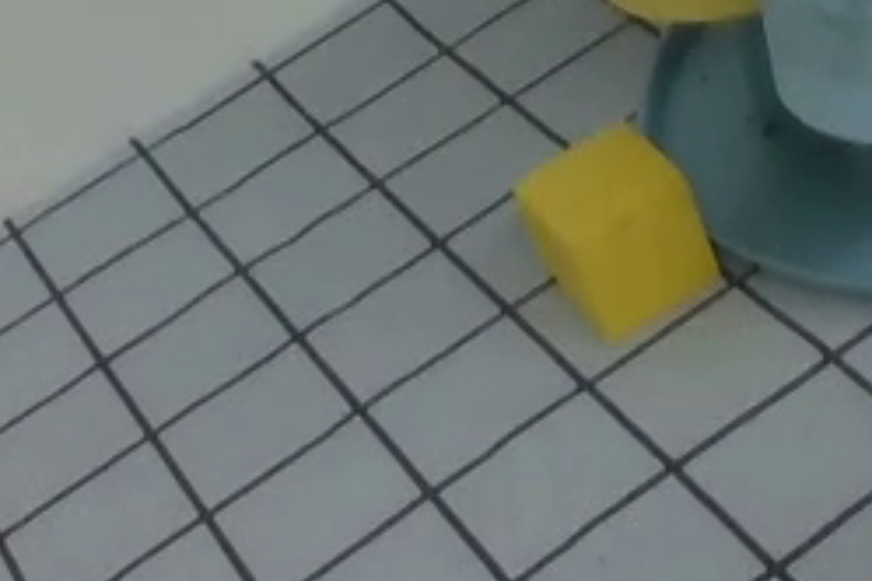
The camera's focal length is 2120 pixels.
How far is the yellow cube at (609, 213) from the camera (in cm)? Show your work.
Actual size ≈ 5.4 cm
Opposite edges: (572, 148), (666, 312)
Size in pixels = √((666 - 572)² + (312 - 148)²) = 189 px
Distance = focal length · actual size / size in pixels = 2120 · 5.4 / 189 = 60.6 cm
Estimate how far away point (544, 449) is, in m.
0.582
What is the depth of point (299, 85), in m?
0.773
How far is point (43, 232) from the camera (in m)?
0.752
